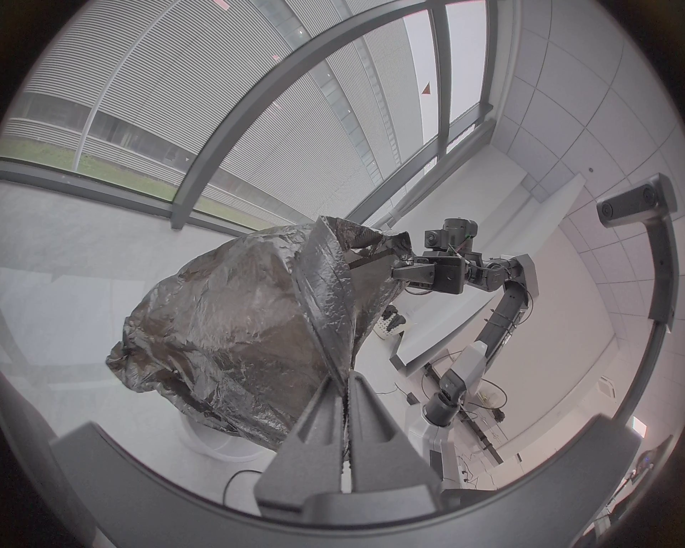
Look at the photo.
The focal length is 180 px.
(1) In this picture, how far from the camera is the spot at column 430, row 386? (in cm) Reply in plain English.
Solution: The spot at column 430, row 386 lies at roughly 196 centimetres from the camera.
(2) In this photo, does the spot at column 408, row 153 lie less than 300 centimetres from the point the shot was taken from?
Solution: yes
(3) How far is the spot at column 459, row 199 from where the picture was taken? (in cm) Reply in plain English.
Solution: The camera sees the spot at column 459, row 199 at a depth of 190 centimetres.
(4) From the camera, how far is the spot at column 452, row 206? (in cm) Reply in plain English.
Solution: The camera sees the spot at column 452, row 206 at a depth of 193 centimetres.
(5) Compare the depth of the spot at column 427, row 379 and the spot at column 371, row 192. Which is farther? Reply in plain English.
Solution: Seen from the camera, of the spot at column 427, row 379 and the spot at column 371, row 192 the further one is the spot at column 427, row 379.
(6) what depth is the spot at column 483, row 152 at
(in cm) Reply in plain English.
Solution: From the lens, the spot at column 483, row 152 is about 175 centimetres away.
(7) What's the length of the vector from the spot at column 430, row 386 to the spot at column 452, row 206? (in cm) Reply in plain English.
Solution: Taking depth into account, the spot at column 430, row 386 and the spot at column 452, row 206 are 223 centimetres apart.
